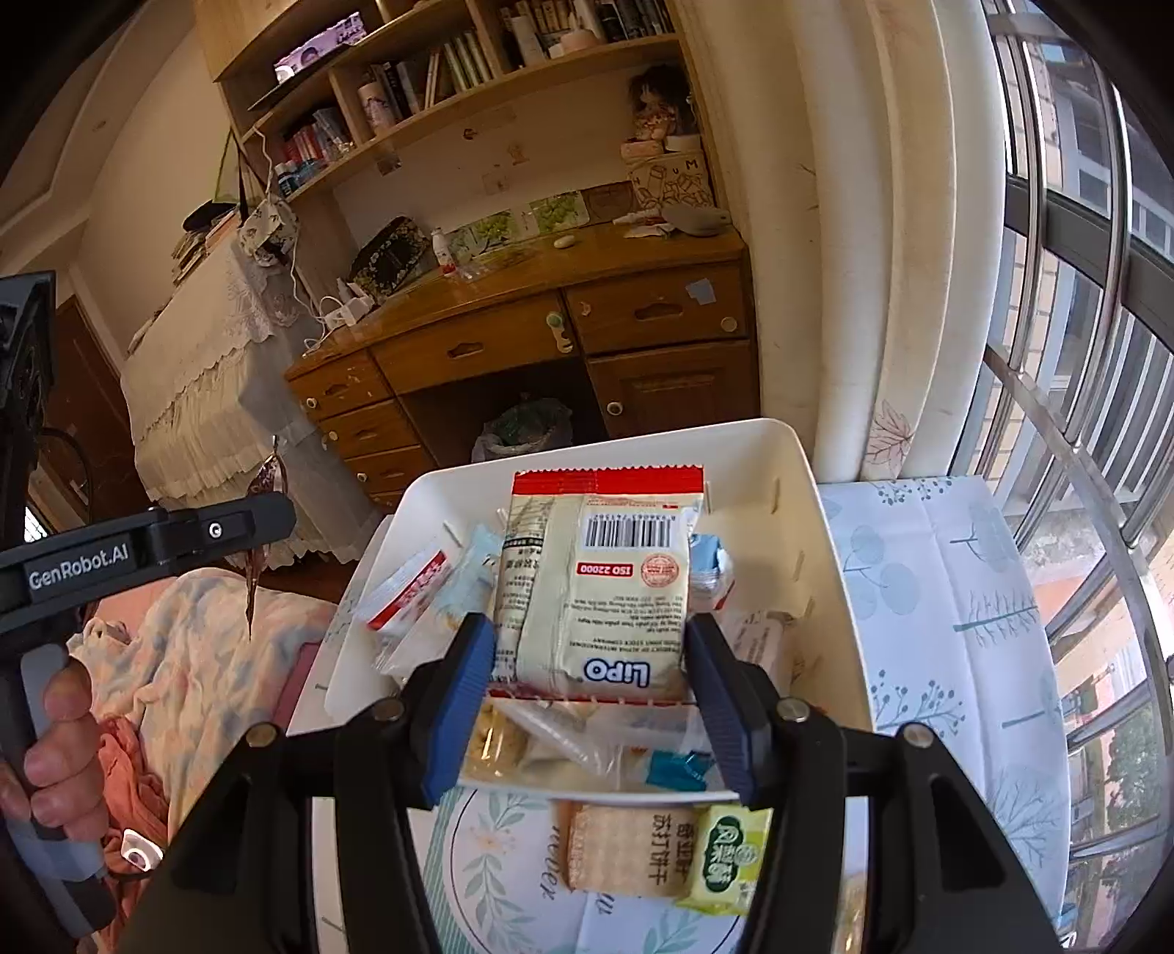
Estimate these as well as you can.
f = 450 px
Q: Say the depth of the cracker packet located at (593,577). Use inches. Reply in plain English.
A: From the lens, the cracker packet located at (593,577) is about 5.1in away.
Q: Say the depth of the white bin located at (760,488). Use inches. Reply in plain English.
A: From the lens, the white bin located at (760,488) is about 13.4in away.
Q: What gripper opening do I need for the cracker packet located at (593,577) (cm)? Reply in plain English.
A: Width-wise, the cracker packet located at (593,577) comes in at 5.7cm.
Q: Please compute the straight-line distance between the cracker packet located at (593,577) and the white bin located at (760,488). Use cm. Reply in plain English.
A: The distance separating the cracker packet located at (593,577) and the white bin located at (760,488) is roughly 25.5cm.
